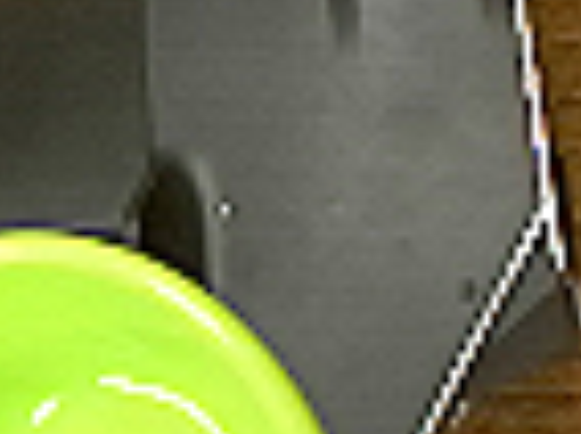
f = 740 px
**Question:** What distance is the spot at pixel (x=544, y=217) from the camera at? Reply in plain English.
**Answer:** Relative to the camera, the spot at pixel (x=544, y=217) sits at a depth of 0.405 m.

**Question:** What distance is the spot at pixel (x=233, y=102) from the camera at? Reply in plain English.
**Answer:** Relative to the camera, the spot at pixel (x=233, y=102) sits at a depth of 0.461 m.

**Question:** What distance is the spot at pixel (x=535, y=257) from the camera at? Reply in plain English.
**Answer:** Relative to the camera, the spot at pixel (x=535, y=257) sits at a depth of 0.406 m.

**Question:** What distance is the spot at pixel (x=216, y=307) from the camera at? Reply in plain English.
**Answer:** Relative to the camera, the spot at pixel (x=216, y=307) sits at a depth of 0.135 m.

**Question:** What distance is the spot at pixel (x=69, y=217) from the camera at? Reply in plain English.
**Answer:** Relative to the camera, the spot at pixel (x=69, y=217) sits at a depth of 0.513 m.

